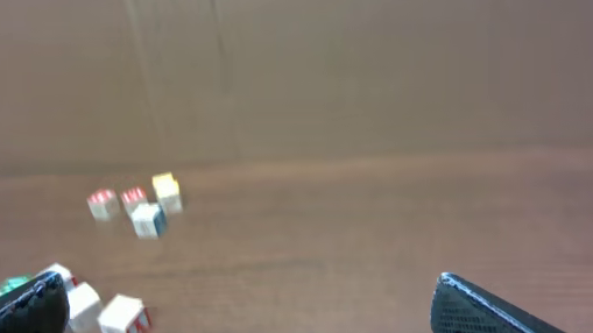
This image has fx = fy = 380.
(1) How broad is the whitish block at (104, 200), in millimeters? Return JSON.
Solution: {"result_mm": 40}
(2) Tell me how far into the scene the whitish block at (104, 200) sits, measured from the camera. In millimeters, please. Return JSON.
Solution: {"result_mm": 548}
